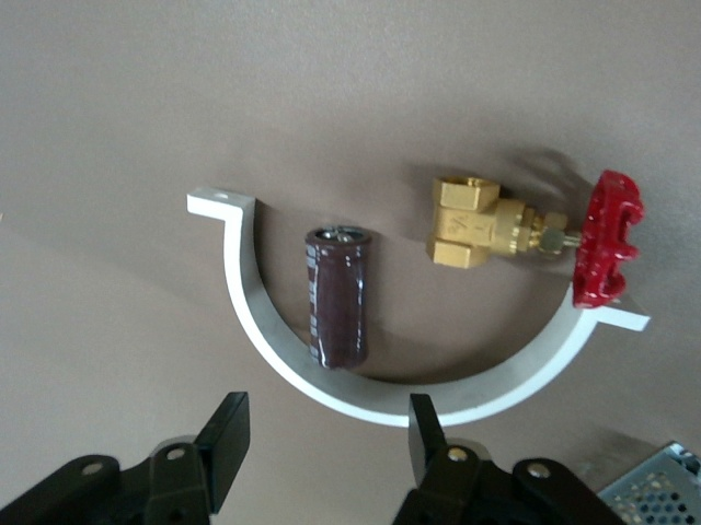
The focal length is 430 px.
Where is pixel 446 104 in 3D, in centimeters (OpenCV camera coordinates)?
(3.8, -6.7, 17.5)

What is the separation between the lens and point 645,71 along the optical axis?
159mm

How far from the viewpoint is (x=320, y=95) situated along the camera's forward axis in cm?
18.2

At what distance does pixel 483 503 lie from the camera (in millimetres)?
103

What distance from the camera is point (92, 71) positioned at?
0.636 ft

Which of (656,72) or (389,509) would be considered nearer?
(656,72)

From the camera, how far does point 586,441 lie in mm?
219

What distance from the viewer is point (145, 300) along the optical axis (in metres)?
0.235

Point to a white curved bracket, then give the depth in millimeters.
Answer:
(264,328), 205 millimeters

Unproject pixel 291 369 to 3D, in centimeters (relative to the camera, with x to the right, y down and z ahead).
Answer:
(-3.0, 5.0, 20.6)

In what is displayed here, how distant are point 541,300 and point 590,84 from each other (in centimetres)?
9.3

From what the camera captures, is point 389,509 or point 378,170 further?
point 389,509

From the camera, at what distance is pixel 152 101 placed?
19.4 centimetres

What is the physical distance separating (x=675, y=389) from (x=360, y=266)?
0.162 m

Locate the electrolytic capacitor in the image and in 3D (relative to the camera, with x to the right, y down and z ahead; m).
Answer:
[337,295], at (-0.007, 0.013, 0.186)

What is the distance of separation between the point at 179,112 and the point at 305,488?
227mm

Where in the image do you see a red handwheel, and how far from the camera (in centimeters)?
[605, 241], 13.8 centimeters

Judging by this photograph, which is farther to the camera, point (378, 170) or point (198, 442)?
point (378, 170)

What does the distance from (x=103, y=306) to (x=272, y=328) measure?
0.351 feet

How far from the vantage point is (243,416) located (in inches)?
6.04
